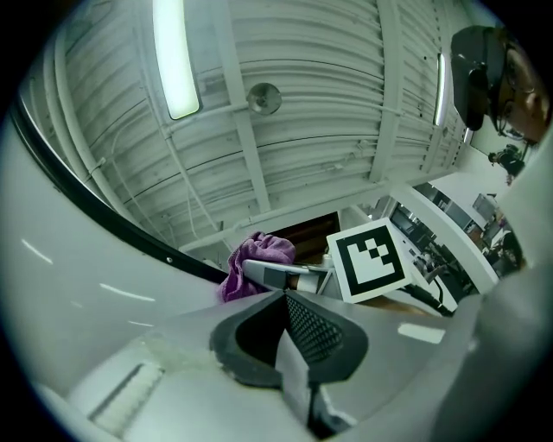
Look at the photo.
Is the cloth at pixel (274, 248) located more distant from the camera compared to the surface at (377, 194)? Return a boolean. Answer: False
